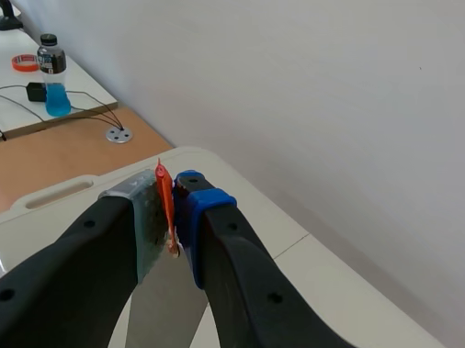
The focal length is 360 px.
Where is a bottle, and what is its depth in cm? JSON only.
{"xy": [51, 54], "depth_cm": 89.6}
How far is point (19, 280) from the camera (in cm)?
6.7
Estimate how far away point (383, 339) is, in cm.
42.8
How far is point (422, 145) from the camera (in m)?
0.501
